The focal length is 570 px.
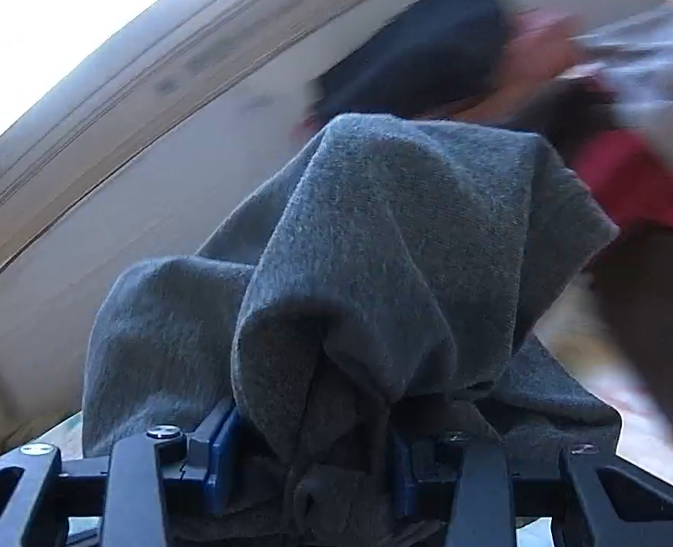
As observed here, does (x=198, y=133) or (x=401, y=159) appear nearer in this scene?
(x=401, y=159)

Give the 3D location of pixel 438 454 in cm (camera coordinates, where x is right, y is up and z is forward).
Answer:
(1.8, -3.1, 9.5)

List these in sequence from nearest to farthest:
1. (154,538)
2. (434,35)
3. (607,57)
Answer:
(154,538) < (607,57) < (434,35)

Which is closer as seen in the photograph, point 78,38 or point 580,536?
point 580,536

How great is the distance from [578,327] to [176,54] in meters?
0.84

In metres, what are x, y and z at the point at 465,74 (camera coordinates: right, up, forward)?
(0.159, 0.244, 0.669)

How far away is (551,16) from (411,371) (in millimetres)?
1047

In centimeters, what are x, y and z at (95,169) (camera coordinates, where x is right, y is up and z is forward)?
(-46.3, 20.2, 103.5)

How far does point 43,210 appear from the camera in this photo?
1.06 meters

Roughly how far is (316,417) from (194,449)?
0.02m

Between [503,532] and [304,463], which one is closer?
[503,532]

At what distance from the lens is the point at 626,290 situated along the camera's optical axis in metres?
0.37

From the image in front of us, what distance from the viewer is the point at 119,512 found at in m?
0.07

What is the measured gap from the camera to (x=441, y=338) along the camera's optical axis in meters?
0.11

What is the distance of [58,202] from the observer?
1054 millimetres

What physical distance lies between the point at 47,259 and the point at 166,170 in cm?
32.8

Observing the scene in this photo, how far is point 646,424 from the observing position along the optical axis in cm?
31.4

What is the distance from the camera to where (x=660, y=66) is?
418mm

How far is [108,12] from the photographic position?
936 mm

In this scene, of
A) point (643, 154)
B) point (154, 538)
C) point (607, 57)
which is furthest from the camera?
point (607, 57)

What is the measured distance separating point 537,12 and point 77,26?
86.8 centimetres

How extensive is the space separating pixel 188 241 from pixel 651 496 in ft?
3.65

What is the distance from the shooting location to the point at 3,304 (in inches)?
44.39
